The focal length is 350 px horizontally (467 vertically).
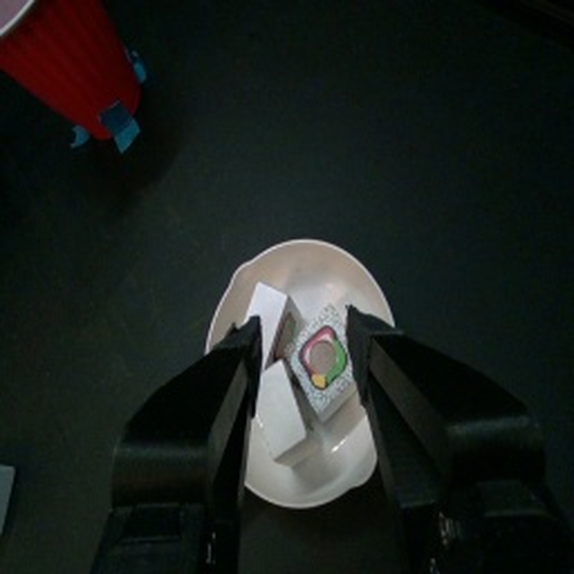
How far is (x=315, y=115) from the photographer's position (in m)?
0.288

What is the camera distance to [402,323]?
22.7 centimetres

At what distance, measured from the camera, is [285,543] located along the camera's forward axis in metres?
0.216

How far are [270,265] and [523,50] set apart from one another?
222 millimetres

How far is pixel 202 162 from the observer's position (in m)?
0.303

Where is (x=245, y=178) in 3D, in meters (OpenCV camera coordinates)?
(-0.035, -0.065, 0.287)

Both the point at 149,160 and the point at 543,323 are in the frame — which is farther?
the point at 149,160

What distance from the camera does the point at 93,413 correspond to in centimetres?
26.2

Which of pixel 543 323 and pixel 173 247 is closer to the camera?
pixel 543 323

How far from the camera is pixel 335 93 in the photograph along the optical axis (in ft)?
0.949

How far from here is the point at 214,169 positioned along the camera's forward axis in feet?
0.977

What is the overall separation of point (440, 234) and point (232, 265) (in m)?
0.149

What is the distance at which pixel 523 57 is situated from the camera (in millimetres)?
256

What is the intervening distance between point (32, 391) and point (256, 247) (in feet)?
0.664

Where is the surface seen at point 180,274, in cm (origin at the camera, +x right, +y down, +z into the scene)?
(-8.5, -0.6, 27.7)

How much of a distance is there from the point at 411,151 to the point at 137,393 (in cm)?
24.1

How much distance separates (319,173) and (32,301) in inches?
10.39

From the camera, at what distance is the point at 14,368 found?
29.2cm

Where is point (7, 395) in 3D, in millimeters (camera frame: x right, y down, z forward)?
(-231, 68, 286)

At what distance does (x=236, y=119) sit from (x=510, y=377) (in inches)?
9.92
